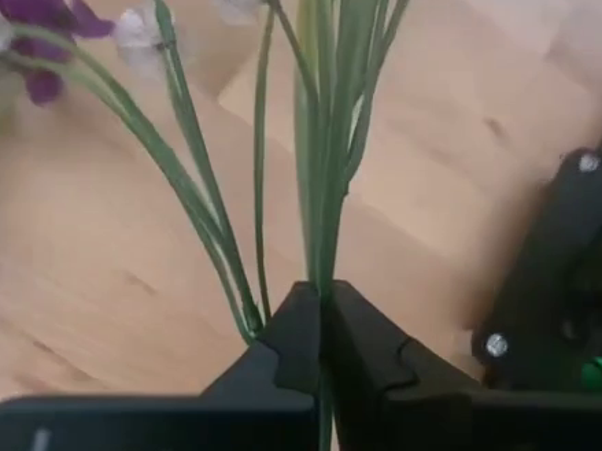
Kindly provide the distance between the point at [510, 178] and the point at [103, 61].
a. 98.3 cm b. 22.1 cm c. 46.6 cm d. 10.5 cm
b
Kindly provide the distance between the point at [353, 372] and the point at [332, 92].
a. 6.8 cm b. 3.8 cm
a
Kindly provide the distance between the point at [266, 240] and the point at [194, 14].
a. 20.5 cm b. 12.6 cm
b
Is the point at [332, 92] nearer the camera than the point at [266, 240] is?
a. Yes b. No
a
